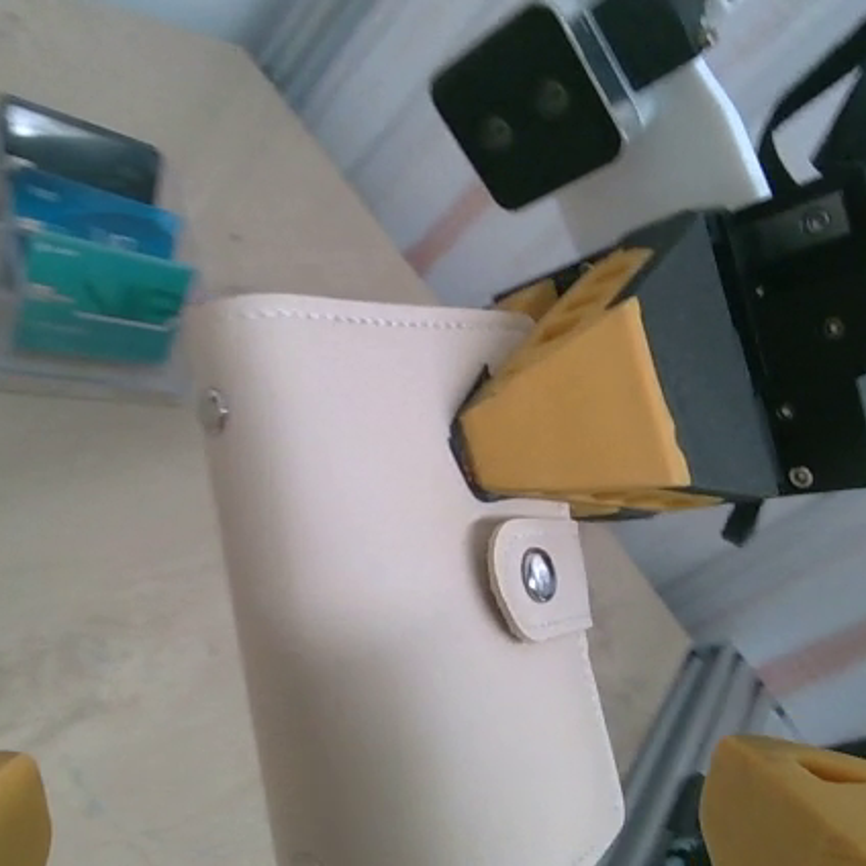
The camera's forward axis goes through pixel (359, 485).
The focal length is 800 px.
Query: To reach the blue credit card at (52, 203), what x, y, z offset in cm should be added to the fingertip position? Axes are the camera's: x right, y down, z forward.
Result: (-14.6, -16.7, 28.0)
